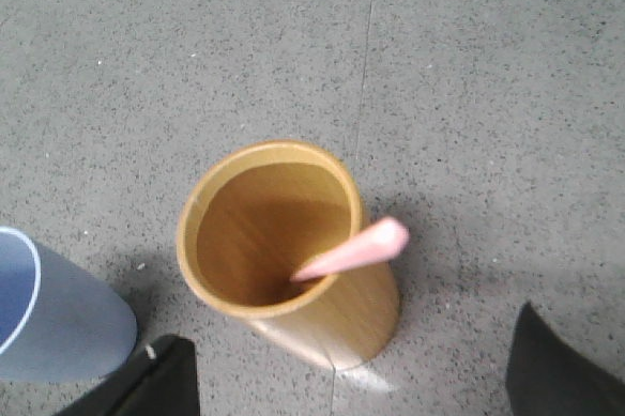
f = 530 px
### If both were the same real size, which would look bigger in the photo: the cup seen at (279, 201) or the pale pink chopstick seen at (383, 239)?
The pale pink chopstick

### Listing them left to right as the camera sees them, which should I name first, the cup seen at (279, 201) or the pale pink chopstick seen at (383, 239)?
The cup

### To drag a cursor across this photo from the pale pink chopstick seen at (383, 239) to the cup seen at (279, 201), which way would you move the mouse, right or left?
Left

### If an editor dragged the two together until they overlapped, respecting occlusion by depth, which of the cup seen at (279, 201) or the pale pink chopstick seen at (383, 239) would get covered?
The cup

